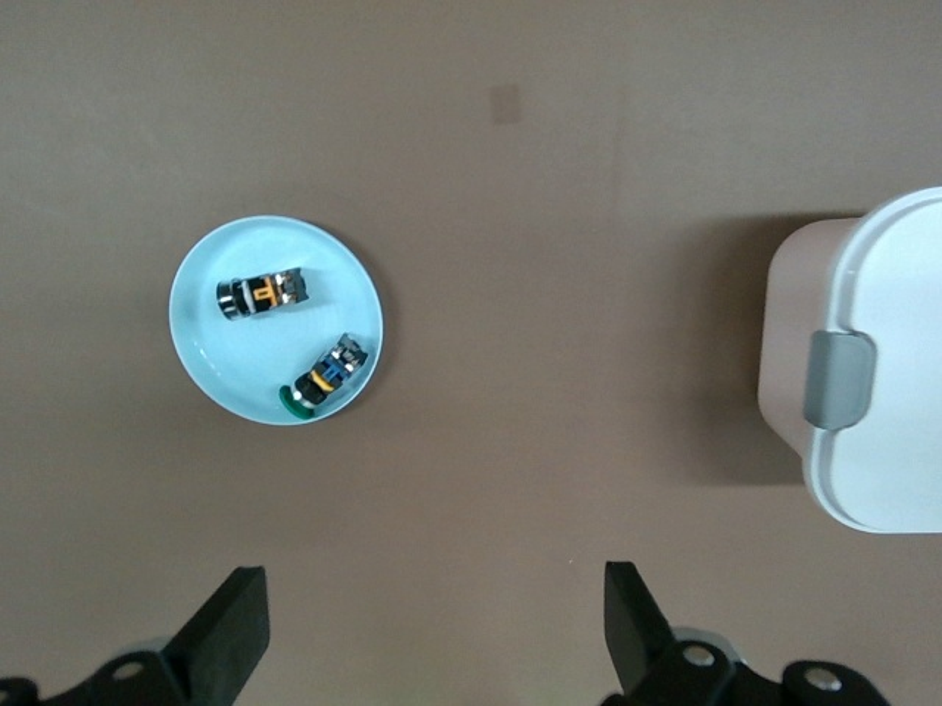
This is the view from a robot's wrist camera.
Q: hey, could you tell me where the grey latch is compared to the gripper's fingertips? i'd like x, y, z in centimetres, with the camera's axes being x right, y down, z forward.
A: (24.5, -6.1, 19.8)
